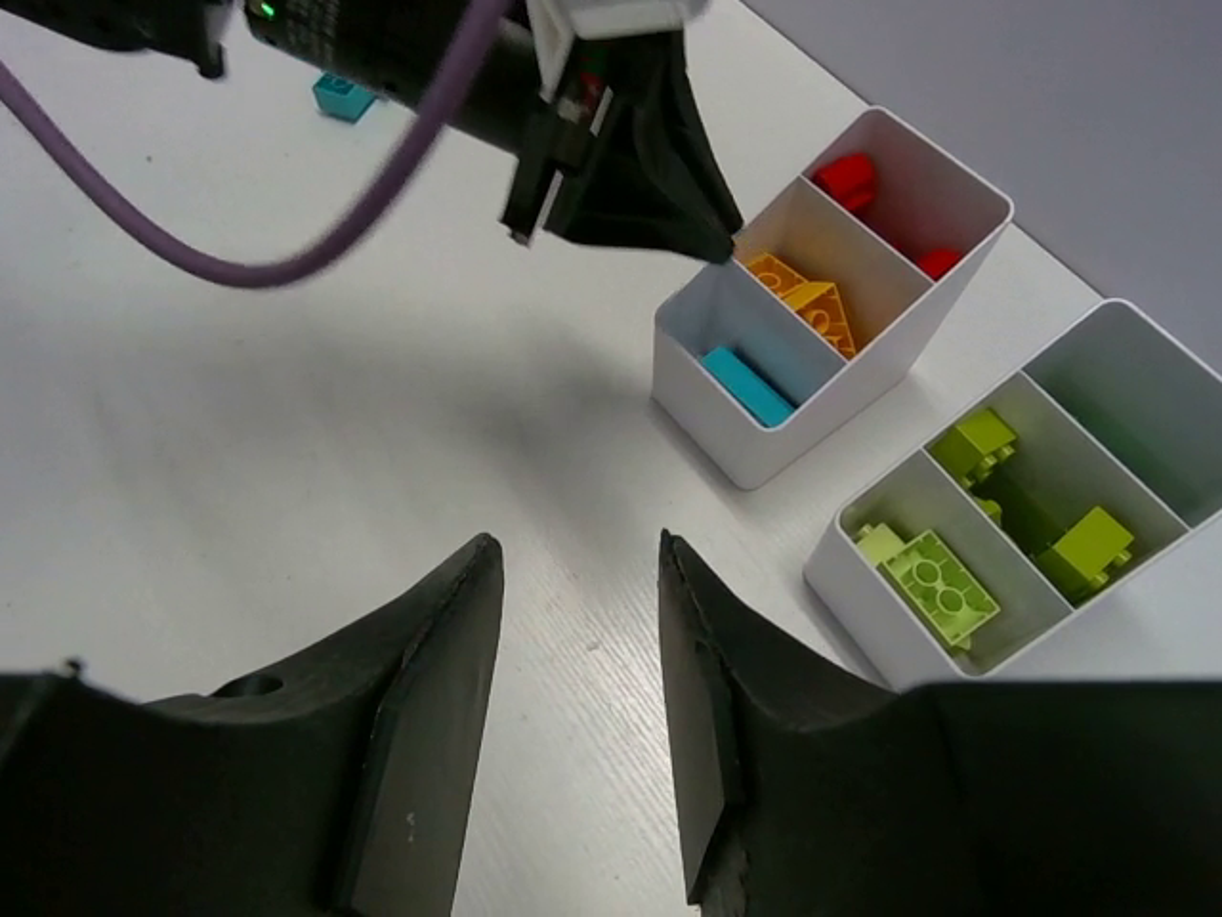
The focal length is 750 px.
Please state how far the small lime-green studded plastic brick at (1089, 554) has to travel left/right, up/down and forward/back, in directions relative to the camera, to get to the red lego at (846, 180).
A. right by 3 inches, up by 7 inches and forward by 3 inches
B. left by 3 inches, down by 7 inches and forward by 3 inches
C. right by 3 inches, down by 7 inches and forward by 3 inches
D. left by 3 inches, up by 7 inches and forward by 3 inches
D
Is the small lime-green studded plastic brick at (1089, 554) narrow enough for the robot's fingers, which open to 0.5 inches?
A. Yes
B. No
B
